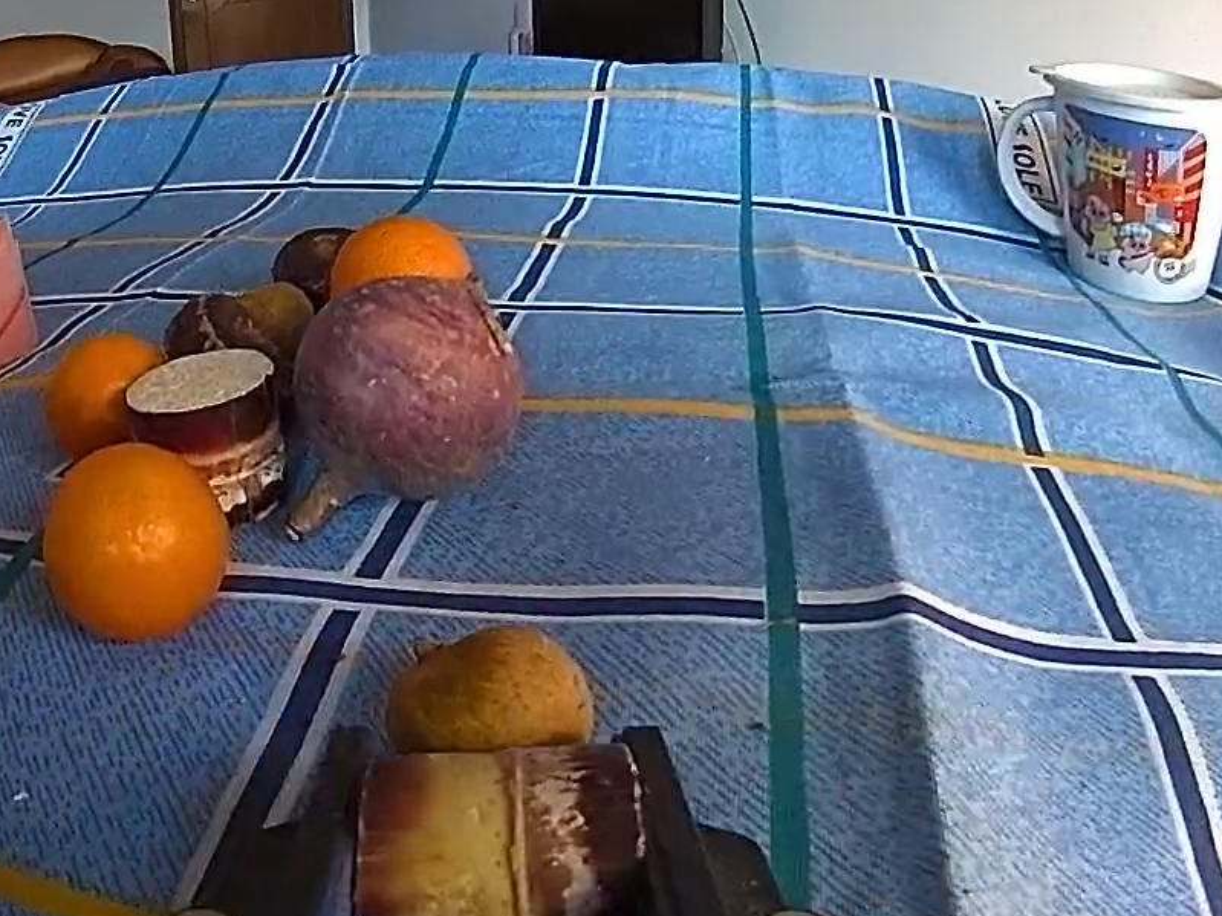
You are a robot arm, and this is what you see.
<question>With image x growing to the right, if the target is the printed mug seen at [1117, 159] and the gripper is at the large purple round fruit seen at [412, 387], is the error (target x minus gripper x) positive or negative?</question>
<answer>positive</answer>
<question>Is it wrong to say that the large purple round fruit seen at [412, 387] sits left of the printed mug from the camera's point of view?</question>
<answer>no</answer>
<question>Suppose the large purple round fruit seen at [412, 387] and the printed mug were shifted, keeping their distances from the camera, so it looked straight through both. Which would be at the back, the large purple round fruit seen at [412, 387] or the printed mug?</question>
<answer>the printed mug</answer>
